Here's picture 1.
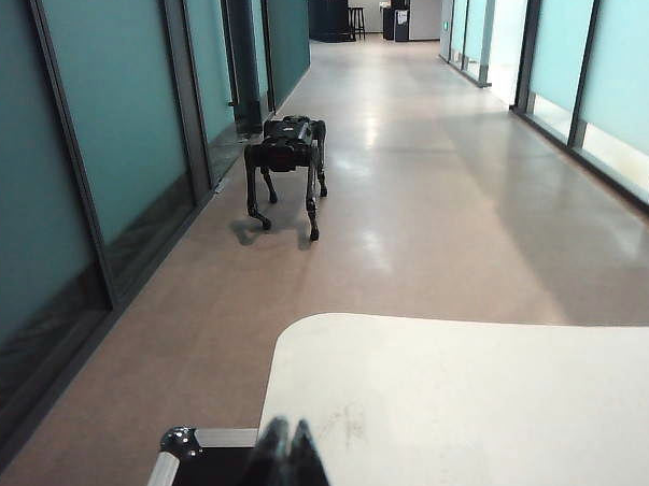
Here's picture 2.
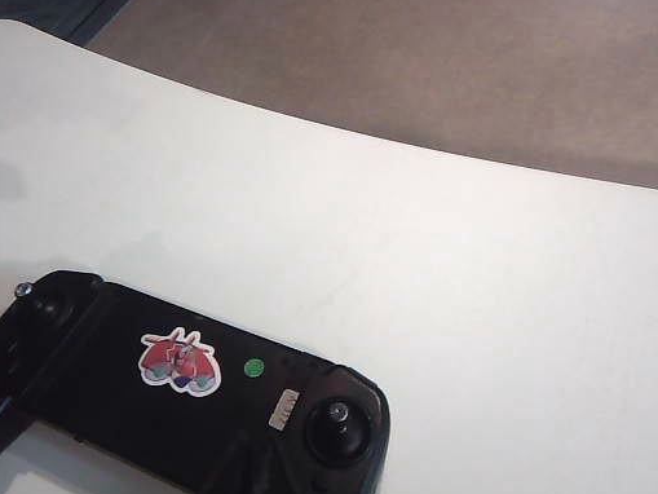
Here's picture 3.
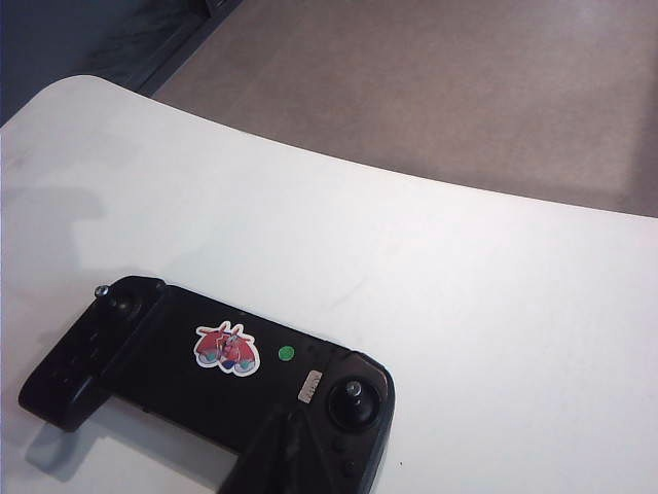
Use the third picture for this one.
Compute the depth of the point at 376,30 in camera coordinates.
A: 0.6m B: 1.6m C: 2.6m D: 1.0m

B: 1.6m

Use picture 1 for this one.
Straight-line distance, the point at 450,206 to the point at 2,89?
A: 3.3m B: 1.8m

B: 1.8m

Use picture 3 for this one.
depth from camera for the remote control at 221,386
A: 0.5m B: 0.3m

B: 0.3m

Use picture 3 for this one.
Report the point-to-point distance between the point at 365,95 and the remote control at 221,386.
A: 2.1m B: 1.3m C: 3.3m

B: 1.3m

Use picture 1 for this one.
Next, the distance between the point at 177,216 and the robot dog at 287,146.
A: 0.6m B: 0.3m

A: 0.6m

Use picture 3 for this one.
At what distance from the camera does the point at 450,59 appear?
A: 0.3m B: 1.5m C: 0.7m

B: 1.5m

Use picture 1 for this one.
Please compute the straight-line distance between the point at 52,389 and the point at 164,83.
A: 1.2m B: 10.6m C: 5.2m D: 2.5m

A: 1.2m

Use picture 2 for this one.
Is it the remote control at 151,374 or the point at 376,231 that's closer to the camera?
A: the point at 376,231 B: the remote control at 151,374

B: the remote control at 151,374

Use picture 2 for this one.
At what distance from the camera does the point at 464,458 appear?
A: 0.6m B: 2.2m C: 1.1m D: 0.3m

D: 0.3m

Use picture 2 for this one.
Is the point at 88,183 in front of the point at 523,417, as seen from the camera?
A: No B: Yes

A: No

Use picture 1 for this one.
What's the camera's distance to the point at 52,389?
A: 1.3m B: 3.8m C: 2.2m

A: 1.3m

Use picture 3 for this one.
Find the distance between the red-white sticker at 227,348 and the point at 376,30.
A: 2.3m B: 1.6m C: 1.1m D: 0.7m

B: 1.6m

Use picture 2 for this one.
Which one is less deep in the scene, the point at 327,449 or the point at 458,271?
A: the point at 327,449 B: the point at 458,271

A: the point at 327,449

